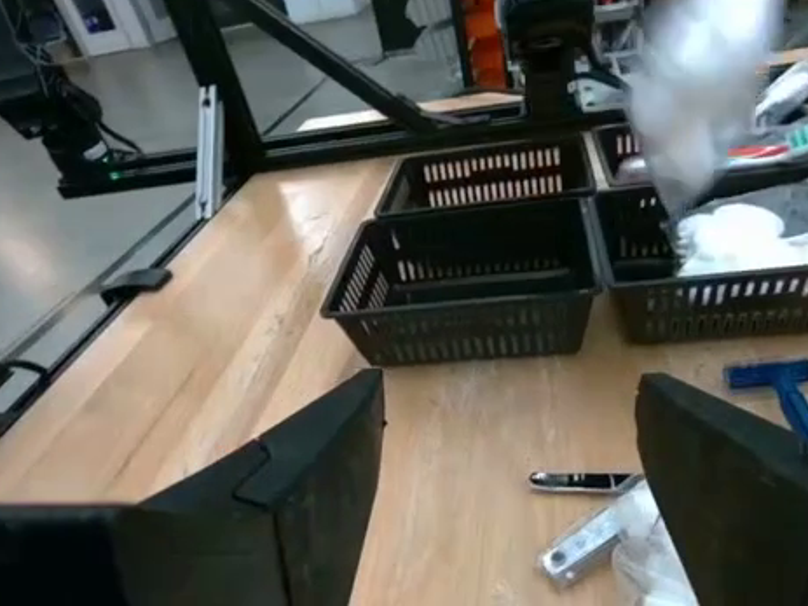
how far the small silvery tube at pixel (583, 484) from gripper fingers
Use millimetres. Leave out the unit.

170

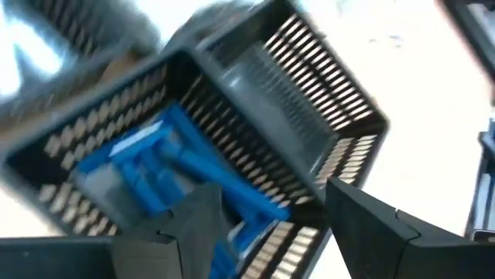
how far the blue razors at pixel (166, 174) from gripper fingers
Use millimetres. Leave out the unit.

80

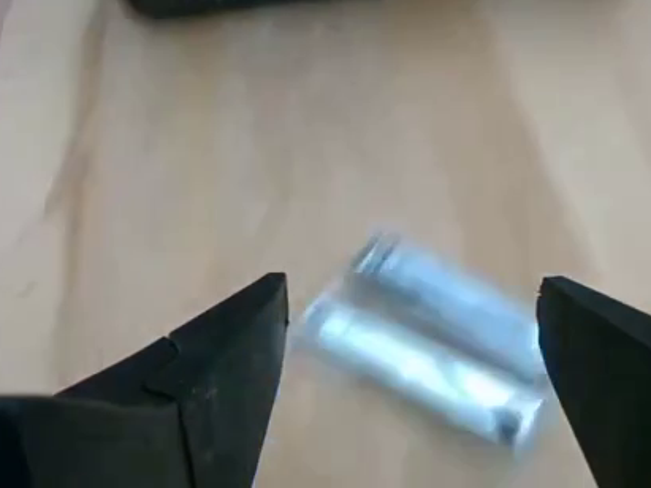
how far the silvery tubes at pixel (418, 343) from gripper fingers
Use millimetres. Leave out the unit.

68

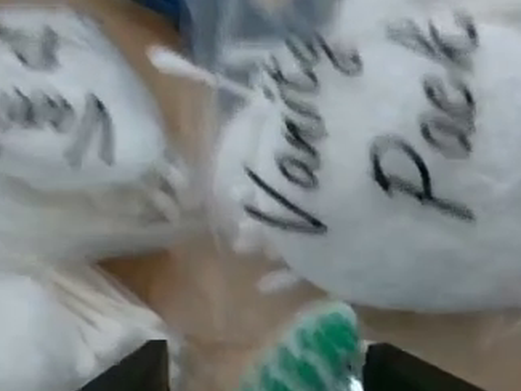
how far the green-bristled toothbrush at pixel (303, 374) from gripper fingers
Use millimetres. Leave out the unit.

11

